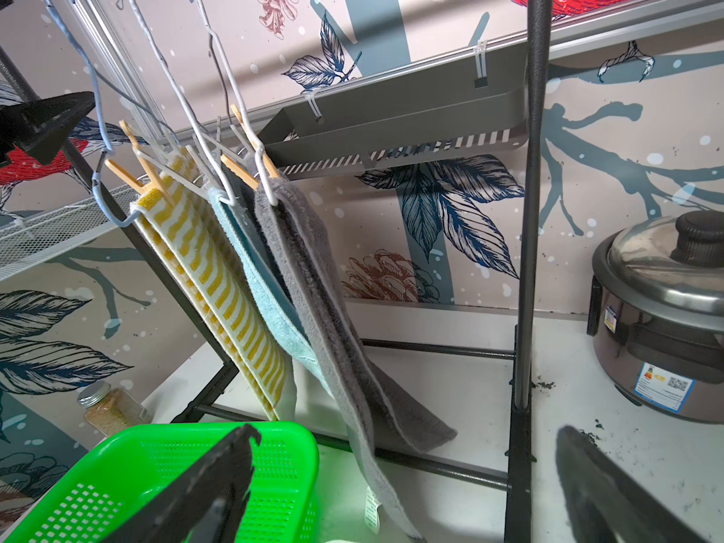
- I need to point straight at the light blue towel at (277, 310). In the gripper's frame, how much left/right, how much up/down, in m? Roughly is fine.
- The sideways and vertical offset from the gripper's axis to the light blue towel at (277, 310) is 0.13 m left and 0.09 m down.
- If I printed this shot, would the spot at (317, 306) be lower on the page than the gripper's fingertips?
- No.
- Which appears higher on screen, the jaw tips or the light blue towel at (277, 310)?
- The light blue towel at (277, 310) is higher in the image.
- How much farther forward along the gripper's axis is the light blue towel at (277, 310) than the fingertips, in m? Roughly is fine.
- The along-axis distance from the fingertips to the light blue towel works out to 0.20 m.
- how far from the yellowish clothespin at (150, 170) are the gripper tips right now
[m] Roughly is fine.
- From the fingertips, the distance to the yellowish clothespin at (150, 170) comes to 0.30 m.
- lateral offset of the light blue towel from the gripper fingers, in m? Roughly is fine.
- The left/right displacement of the light blue towel relative to the tool tip is 0.13 m left.
